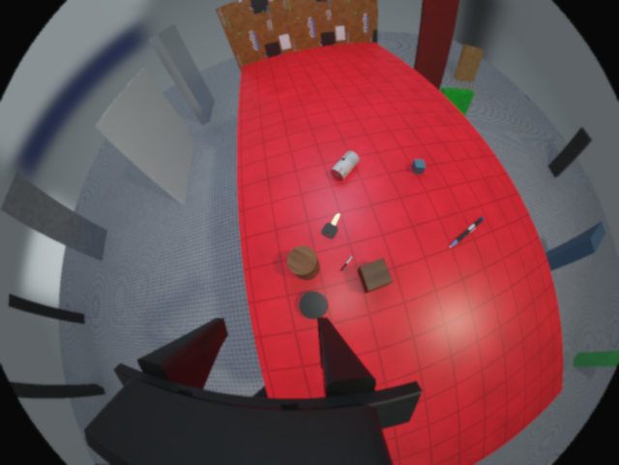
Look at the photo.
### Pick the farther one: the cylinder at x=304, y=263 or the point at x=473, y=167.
point at x=473, y=167

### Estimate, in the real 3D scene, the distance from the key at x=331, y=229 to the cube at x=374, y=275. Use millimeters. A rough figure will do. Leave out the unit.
99

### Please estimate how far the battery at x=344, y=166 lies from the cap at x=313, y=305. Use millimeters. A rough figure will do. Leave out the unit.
217

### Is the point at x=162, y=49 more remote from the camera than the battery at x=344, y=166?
yep

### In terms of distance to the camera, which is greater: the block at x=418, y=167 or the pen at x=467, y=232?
block

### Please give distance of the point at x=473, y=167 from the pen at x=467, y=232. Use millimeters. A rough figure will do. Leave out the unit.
161

